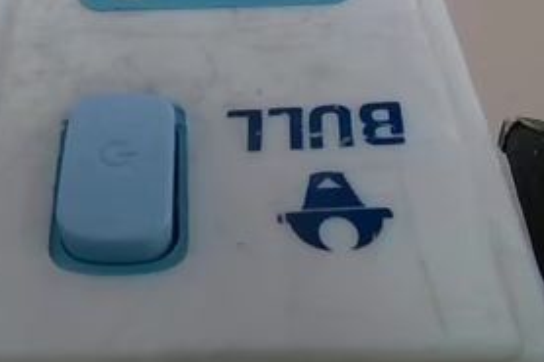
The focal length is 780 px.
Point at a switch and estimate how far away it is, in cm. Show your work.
Location: (116, 210)
Endpoints: (59, 179), (175, 179)
Apparent size = 175 - 59 = 116 px
Actual size: about 1.0 cm
Distance from the camera = focal length * actual size / apparent size = 780 * 1.0 / 116 = 6.7 cm
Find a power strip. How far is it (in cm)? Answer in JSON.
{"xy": [233, 249], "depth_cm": 6.5}
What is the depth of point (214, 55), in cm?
7.9
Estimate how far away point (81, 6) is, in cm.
8.6
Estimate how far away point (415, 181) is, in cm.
6.9
